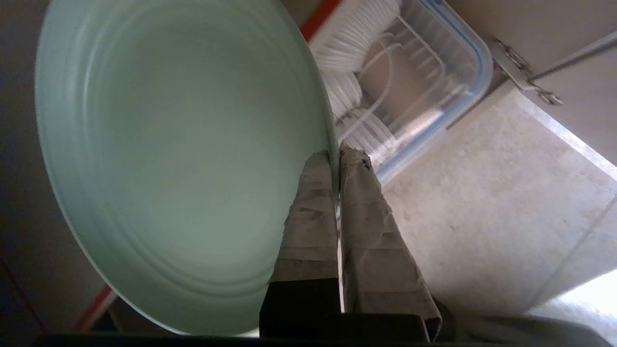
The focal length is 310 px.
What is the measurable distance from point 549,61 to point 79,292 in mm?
519

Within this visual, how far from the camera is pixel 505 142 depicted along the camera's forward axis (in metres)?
0.559

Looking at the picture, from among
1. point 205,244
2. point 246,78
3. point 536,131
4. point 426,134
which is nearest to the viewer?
point 246,78

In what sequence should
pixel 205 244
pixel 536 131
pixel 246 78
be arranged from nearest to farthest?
pixel 246 78, pixel 205 244, pixel 536 131

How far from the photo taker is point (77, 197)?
0.203m

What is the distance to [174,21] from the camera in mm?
172

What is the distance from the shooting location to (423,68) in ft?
1.123

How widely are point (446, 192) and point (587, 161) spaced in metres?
0.226

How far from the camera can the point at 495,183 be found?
1.899ft

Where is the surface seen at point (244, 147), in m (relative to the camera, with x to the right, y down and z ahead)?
(-0.039, -0.016, 0.181)

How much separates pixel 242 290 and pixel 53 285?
326 mm

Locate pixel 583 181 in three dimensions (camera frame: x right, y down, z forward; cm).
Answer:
(45.9, 1.1, 51.8)

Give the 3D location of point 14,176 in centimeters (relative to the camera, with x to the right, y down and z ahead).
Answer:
(-33.6, 0.1, 35.0)

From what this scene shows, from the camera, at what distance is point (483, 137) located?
0.575m

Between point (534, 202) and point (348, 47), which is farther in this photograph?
point (534, 202)

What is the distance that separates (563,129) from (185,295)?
0.619m

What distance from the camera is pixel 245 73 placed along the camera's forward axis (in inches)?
6.54

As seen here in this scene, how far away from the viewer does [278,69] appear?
0.155 m

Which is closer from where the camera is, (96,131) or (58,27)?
(58,27)

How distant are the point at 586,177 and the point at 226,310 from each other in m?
0.616

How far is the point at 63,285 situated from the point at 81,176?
0.763 feet

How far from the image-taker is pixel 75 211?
202 millimetres
